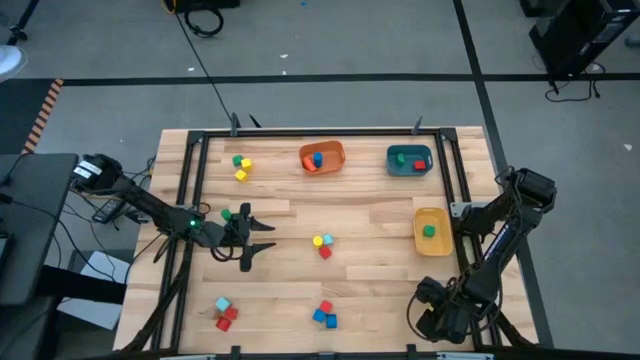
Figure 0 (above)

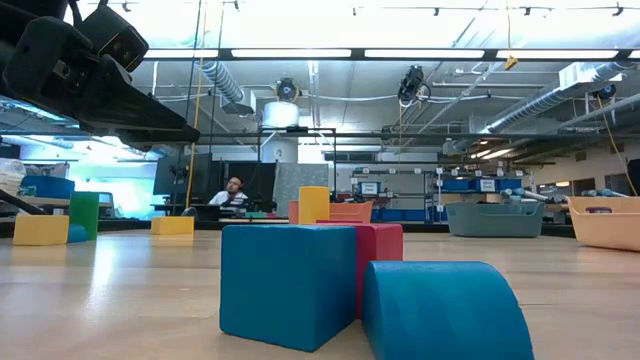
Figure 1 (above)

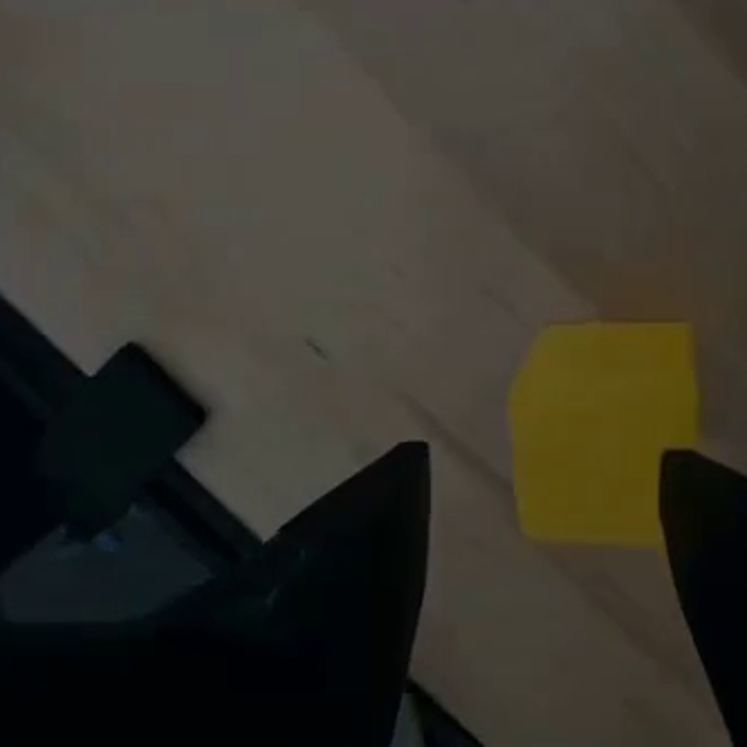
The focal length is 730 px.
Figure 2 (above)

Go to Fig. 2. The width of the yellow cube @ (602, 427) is 1.2 inches.
